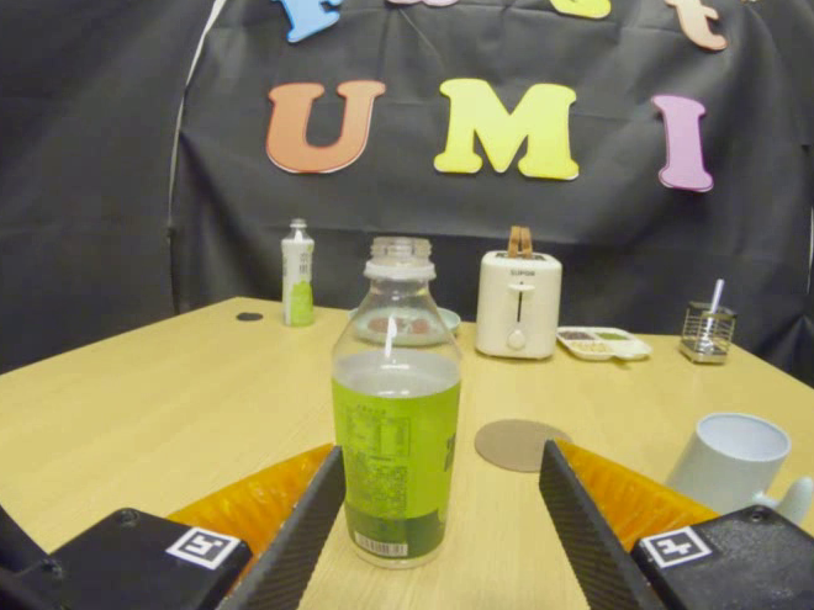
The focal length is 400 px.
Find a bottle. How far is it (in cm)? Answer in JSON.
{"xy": [396, 413], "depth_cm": 15.0}
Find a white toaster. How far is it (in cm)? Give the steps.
Location: (518, 303)
Edge pixels: (479, 301), (559, 307)
Span in the image = √((559 − 479)² + (307 − 301)²) = 80 px
Physical span ≈ 11.9 cm
Distance from the camera = focal length × physical span ÷ span in the image = 400 × 11.9 ÷ 80 = 59.5 cm
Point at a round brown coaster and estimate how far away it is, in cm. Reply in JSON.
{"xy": [518, 444], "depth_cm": 33.6}
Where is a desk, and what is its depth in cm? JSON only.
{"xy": [139, 420], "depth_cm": 26.4}
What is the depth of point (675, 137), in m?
0.81
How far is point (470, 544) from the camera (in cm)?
20.1
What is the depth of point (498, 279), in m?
0.57
